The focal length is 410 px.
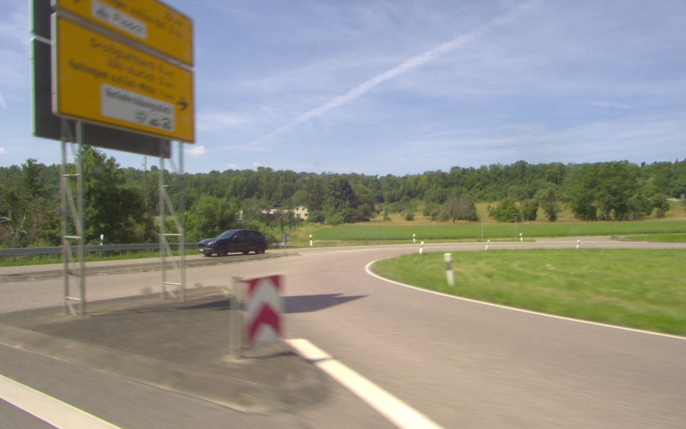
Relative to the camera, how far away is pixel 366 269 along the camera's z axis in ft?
60.7

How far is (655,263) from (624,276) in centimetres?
1136

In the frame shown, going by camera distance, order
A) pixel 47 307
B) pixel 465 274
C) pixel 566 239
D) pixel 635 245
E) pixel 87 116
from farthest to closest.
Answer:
1. pixel 566 239
2. pixel 635 245
3. pixel 465 274
4. pixel 47 307
5. pixel 87 116

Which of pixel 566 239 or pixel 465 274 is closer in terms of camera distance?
pixel 465 274

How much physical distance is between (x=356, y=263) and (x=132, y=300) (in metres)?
14.3

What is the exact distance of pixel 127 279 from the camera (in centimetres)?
1342

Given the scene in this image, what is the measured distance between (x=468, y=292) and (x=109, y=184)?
87.8 feet

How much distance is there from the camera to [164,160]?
879 centimetres

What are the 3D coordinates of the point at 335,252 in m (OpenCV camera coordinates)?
(-0.57, 2.67, 29.67)

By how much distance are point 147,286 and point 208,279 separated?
206 cm

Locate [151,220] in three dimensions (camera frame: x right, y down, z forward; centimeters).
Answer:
(-1736, 58, 3746)

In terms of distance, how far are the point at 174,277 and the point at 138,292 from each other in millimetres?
3675

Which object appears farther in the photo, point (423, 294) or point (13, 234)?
point (13, 234)

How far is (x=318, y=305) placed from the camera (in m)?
8.78

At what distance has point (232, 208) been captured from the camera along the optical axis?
150 feet

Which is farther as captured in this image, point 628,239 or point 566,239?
point 566,239

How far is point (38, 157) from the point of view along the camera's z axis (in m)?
49.6

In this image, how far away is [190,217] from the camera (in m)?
48.4

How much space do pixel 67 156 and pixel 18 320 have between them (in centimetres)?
262

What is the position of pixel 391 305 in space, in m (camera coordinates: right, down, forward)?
(1.08, 1.92, 8.89)

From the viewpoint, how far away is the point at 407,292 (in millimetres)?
11273

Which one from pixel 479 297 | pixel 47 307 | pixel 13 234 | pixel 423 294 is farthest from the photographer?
pixel 13 234

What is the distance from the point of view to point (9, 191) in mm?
49019
